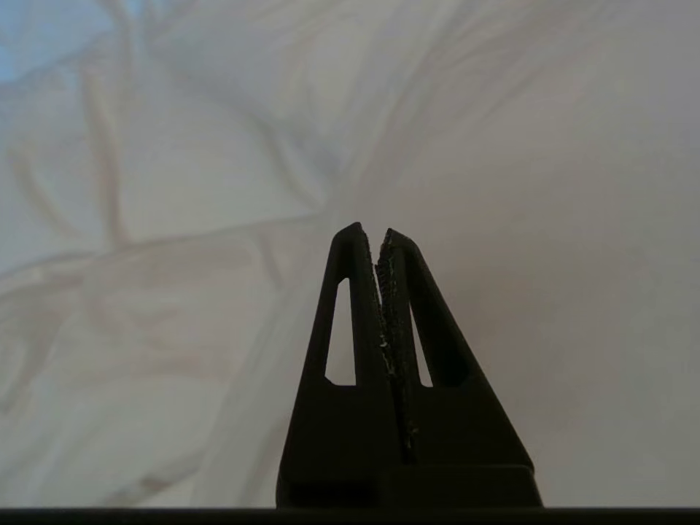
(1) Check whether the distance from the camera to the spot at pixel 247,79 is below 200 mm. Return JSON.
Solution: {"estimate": false}
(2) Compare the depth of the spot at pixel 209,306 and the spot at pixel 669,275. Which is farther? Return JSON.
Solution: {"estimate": "spot at pixel 209,306"}
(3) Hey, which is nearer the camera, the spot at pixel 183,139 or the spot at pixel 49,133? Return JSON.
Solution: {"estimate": "spot at pixel 183,139"}
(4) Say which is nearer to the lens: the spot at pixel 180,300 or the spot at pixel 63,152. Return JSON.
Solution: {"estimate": "spot at pixel 180,300"}
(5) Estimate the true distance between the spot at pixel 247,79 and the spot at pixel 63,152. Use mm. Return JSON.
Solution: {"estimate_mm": 256}
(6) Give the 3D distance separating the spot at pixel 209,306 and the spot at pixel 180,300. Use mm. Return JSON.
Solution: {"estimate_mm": 26}
